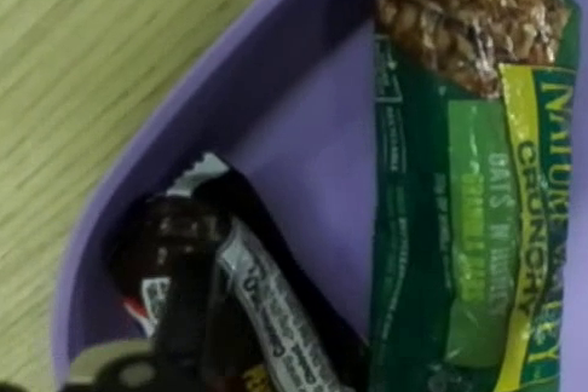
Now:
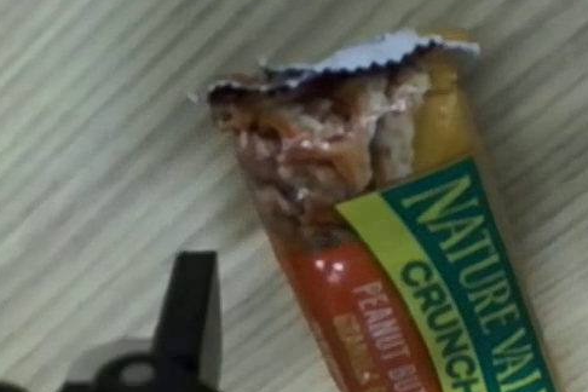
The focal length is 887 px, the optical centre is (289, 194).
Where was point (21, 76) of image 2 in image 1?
out of view
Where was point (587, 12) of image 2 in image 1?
out of view
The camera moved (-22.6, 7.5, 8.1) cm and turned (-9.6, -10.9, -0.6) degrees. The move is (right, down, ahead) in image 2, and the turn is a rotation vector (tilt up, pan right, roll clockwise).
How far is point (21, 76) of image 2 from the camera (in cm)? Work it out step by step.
Same point in image 1: out of view, so can't triangulate
Estimated depth ≈ 17.0 cm
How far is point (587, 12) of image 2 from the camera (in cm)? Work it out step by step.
Same point in image 1: out of view, so can't triangulate
Estimated depth ≈ 16.0 cm
